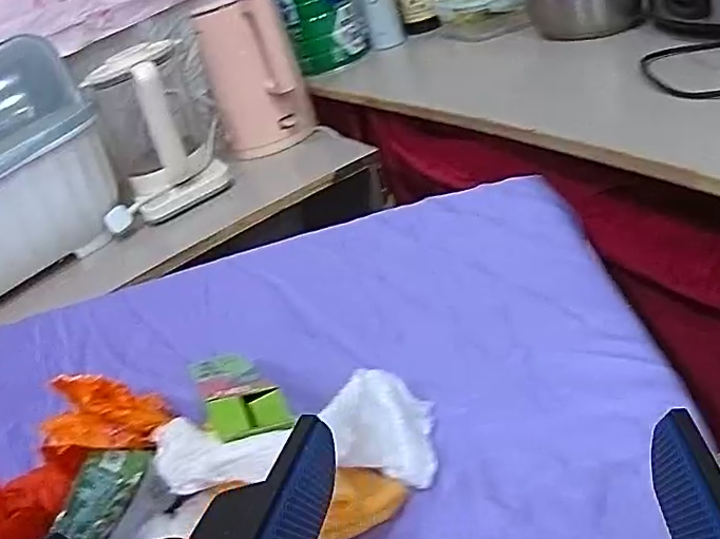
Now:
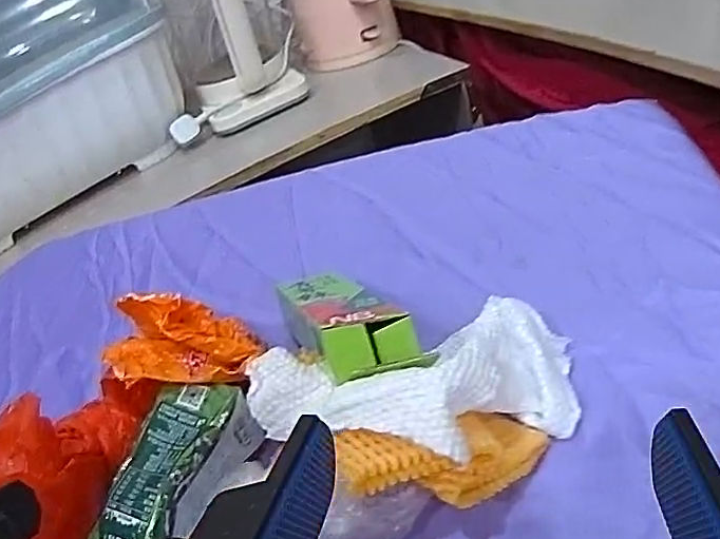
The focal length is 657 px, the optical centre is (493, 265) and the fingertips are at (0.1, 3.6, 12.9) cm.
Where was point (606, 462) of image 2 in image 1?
[462, 507]
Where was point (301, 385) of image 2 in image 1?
[196, 448]
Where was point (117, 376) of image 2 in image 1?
[52, 444]
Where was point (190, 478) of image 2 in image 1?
[113, 526]
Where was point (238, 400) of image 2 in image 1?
[149, 462]
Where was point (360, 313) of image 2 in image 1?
[240, 387]
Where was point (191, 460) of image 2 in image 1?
[112, 511]
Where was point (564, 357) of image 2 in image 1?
[426, 418]
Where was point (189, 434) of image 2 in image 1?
[111, 490]
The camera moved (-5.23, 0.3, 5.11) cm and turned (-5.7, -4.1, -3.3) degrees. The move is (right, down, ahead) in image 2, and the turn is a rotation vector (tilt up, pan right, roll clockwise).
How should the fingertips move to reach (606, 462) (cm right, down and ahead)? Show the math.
Match in image 1: (462, 507)
Lens distortion: too large to triangulate
Depth ≈ 28.7 cm
Right of the camera ≈ 5.1 cm
Down from the camera ≈ 9.0 cm
Offset = (right, down, depth) - fingertips = (5.1, 9.0, 28.7) - (0.1, 3.6, 12.9) = (5.0, 5.4, 15.8) cm
Between the fingers? no
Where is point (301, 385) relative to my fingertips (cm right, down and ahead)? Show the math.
Match in image 1: (196, 448)
Lens distortion: too large to triangulate
Depth ≈ 27.6 cm
Right of the camera ≈ -8.4 cm
Down from the camera ≈ 5.3 cm
Offset = (right, down, depth) - fingertips = (-8.4, 5.3, 27.6) - (0.1, 3.6, 12.9) = (-8.5, 1.7, 14.7) cm
Between the fingers? no
